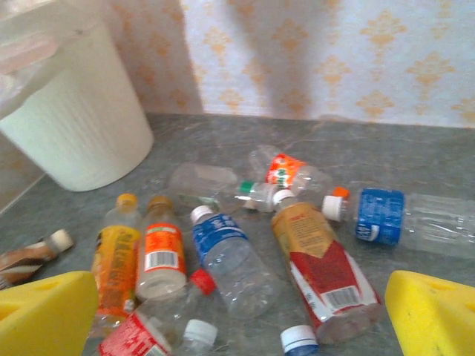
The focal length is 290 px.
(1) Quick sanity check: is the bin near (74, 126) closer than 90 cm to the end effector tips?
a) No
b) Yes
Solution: b
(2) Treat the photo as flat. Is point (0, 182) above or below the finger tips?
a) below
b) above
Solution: b
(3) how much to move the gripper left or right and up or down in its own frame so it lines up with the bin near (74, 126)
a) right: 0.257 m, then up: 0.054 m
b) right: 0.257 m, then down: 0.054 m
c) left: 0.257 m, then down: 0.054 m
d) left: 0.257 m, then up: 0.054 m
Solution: c
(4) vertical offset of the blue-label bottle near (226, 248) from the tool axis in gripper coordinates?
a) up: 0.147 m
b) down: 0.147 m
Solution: b
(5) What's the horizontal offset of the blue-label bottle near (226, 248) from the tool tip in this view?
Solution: Left: 0.016 m
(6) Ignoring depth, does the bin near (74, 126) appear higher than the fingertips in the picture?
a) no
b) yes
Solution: b
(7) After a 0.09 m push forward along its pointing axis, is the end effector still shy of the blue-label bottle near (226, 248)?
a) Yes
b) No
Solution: a
